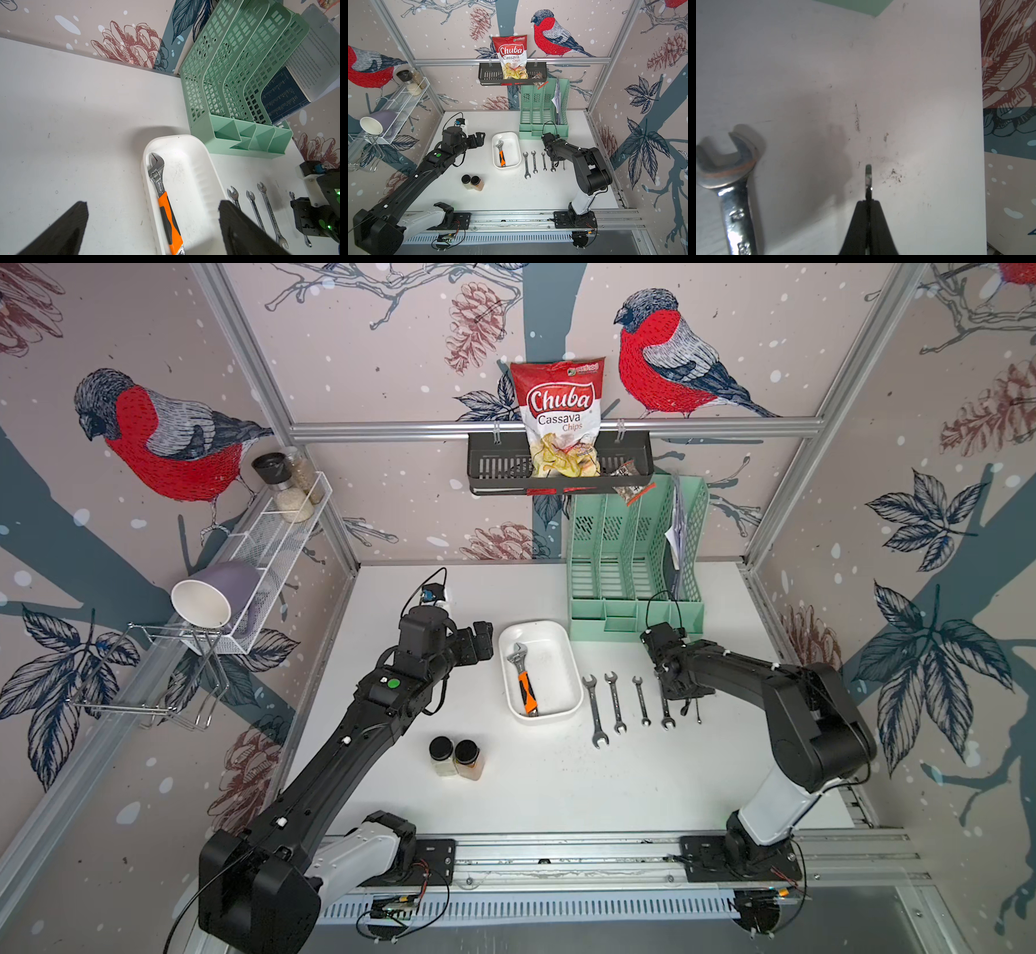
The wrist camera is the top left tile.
Q1. How far forward until the jaws are level with the orange-handled adjustable wrench seen at <160, 188>?
A1. Roughly 0.165 m

Q2. Relative to the gripper, how far over to the left or right is the white storage box seen at <186, 177>?
A2. Right: 0.082 m

Q3. From the jaws, how far left or right is the orange-handled adjustable wrench seen at <160, 188>?
A3. Right: 0.014 m

Q4. How much further along its pointing direction must the tool tip go to reach the level of the white storage box seen at <186, 177>?
A4. Roughly 0.207 m

